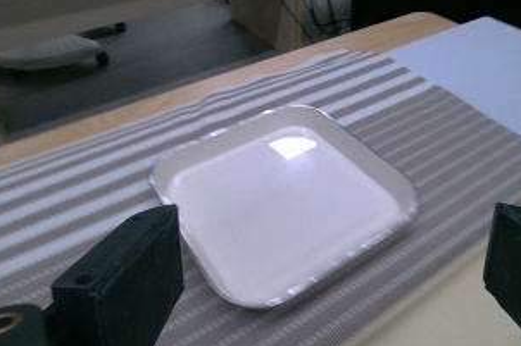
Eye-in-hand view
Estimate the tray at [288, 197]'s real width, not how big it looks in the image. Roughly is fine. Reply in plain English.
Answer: My estimate is 0.15 metres.
